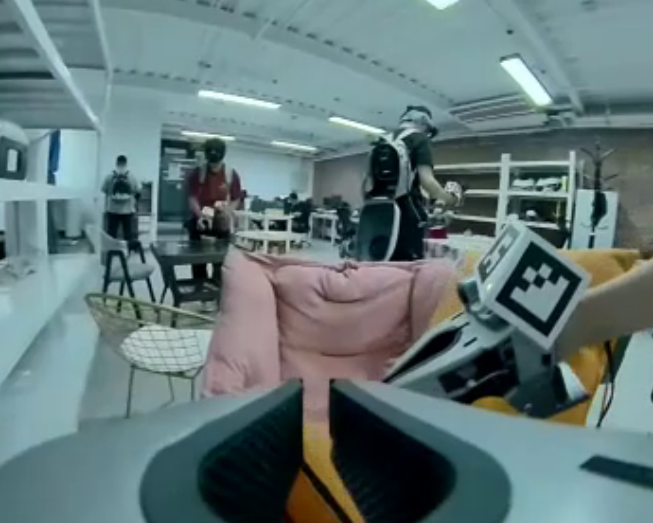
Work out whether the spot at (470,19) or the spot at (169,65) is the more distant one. the spot at (169,65)
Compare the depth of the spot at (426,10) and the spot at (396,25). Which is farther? the spot at (396,25)
